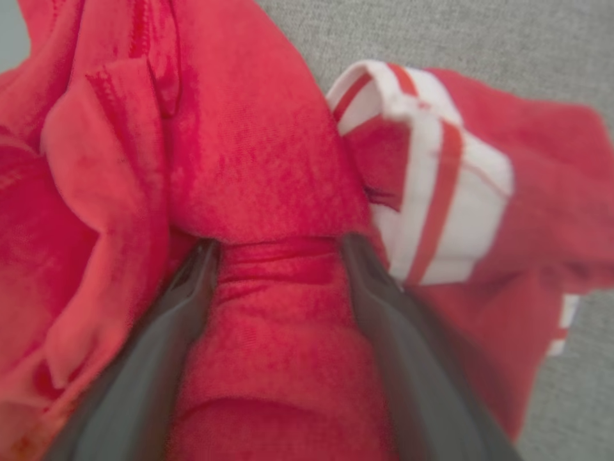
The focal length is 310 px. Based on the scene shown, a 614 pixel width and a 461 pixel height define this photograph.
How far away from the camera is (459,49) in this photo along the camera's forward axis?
0.306 feet

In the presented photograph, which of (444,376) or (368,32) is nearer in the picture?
(444,376)

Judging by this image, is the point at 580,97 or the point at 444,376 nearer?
the point at 444,376

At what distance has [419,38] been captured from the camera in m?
0.096

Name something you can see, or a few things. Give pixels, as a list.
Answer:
- red cloth (246,141)
- striped sleeve cuff (437,191)

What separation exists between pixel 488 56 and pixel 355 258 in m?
0.072

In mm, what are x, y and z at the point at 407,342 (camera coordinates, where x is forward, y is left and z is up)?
(69, -22, -24)

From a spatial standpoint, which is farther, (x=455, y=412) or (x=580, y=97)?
(x=580, y=97)

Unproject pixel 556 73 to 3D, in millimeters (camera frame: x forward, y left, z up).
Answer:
(88, -72, 45)

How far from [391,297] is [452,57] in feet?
0.246

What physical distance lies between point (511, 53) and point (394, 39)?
1.35 inches

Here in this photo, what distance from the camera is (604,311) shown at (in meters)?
0.087

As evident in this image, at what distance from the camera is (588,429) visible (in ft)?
0.291

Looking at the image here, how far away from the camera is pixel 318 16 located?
10.3 cm

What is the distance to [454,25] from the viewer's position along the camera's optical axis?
0.094 meters

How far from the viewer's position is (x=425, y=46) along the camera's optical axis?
0.096 metres

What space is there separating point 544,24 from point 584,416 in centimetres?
11.4

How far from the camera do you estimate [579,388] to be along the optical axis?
3.49 inches
